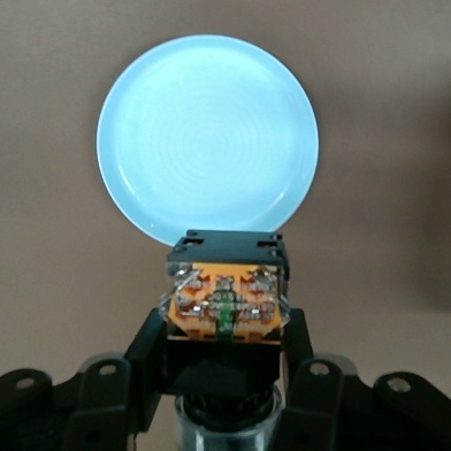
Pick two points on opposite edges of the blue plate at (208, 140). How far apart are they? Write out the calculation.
True size: about 18.6 cm
Edge pixels: (97, 151), (316, 122)
Size in the image = sqrt((316 - 97)^2 + (151 - 122)^2) = 221 px
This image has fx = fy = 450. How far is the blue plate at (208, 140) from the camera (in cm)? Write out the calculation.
Distance = focal length * true size / size in the image = 450 * 18.6 / 221 = 37.9 cm
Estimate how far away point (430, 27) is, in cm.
38.4
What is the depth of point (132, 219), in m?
0.387
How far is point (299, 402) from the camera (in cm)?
9.8
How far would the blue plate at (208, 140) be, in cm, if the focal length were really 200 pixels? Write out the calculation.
Distance = focal length * true size / size in the image = 200 * 18.6 / 221 = 16.8 cm
